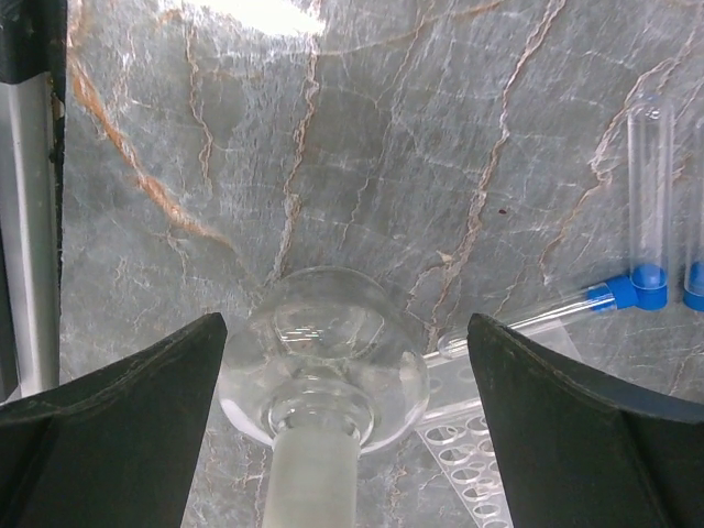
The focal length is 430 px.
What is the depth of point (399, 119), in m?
0.146
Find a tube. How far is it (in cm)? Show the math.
Position in the image: (651, 120)
Edges: (629, 202), (670, 202)
Size in the image = 670 - 629 = 41 px
True size ≈ 1.5 cm
Distance from the camera = focal length × true size / size in the image = 430 × 1.5 / 41 = 15.7 cm
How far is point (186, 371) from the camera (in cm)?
11.5
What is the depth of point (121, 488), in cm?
8.3
